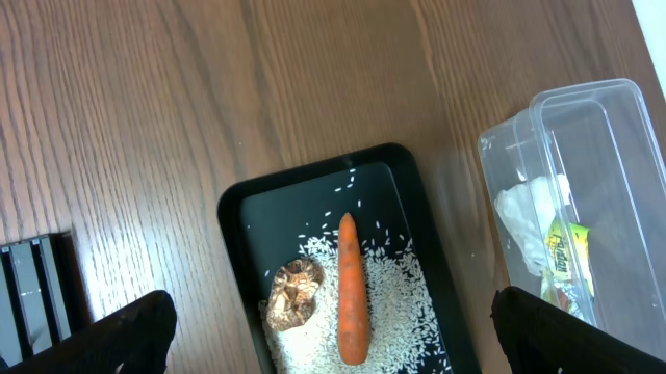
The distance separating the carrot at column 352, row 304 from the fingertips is 22.6 cm.
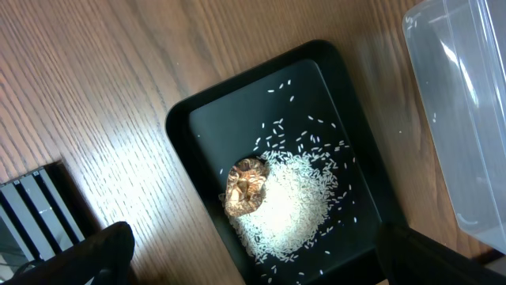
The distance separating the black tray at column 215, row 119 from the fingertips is 20.2 cm.
